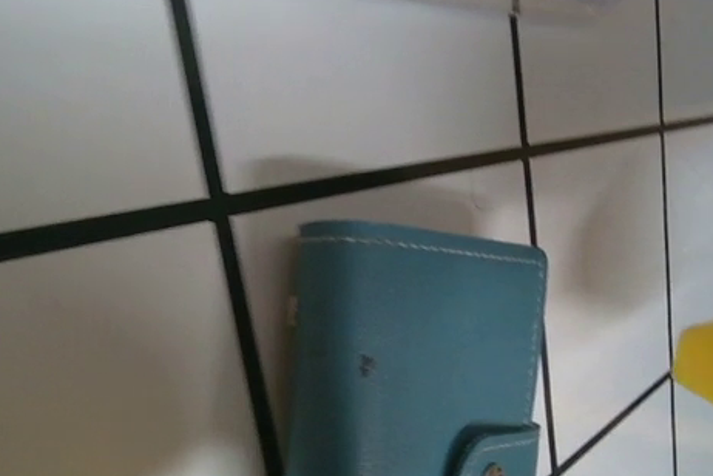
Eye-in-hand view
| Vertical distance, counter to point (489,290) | 2.0 cm. |
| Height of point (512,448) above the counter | 2.1 cm. |
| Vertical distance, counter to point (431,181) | 0.0 cm. |
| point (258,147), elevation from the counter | 0.0 cm. |
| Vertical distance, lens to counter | 9.4 cm. |
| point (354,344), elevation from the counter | 1.8 cm. |
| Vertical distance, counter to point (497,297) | 1.9 cm. |
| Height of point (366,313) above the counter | 1.8 cm. |
